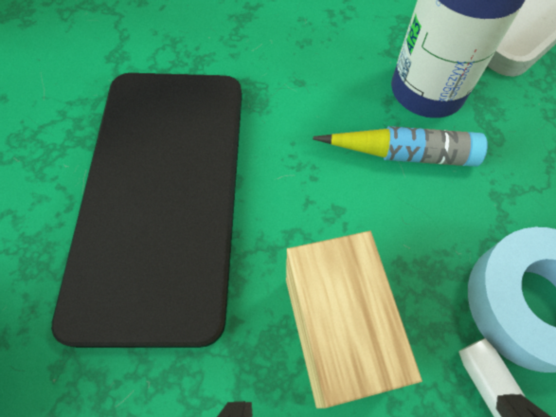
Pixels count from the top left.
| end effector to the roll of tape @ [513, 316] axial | 7 cm |
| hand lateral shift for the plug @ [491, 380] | Right: 6 cm |
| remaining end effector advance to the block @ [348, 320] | 4 cm |
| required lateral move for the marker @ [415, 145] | Right |
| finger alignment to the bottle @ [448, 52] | Right: 5 cm, then up: 10 cm |
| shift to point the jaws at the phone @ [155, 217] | Left: 9 cm, then up: 2 cm |
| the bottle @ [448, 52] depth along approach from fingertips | 13 cm |
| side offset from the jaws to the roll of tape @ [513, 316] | Right: 7 cm |
